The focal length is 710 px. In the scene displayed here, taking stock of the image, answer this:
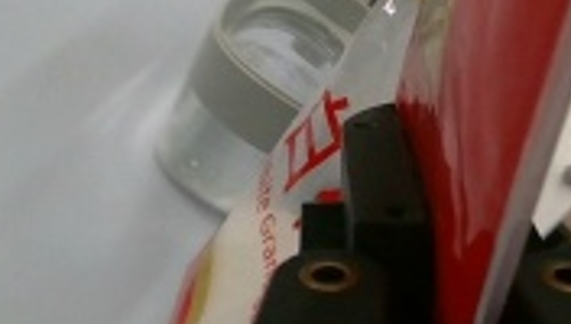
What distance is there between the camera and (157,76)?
1.255 feet

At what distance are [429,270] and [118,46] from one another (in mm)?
326

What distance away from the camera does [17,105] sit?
1.131 ft

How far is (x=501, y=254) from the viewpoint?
6.9 centimetres

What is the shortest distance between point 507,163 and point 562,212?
0.399ft

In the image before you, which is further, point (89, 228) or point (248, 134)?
point (89, 228)

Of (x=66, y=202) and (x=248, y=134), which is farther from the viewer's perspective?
(x=66, y=202)

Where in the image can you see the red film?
(491, 92)

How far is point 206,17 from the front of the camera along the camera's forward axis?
0.415 m

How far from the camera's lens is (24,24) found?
36.8 centimetres

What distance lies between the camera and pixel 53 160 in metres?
0.338

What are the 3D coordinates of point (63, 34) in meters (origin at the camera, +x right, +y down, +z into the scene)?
(-0.114, -0.067, 0.374)

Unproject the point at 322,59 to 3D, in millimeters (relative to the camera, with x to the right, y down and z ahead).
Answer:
(18, -48, 331)

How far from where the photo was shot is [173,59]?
39.1cm

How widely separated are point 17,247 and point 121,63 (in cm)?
11.5

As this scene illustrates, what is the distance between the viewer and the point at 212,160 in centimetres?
32.0

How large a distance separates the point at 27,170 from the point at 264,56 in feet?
0.395
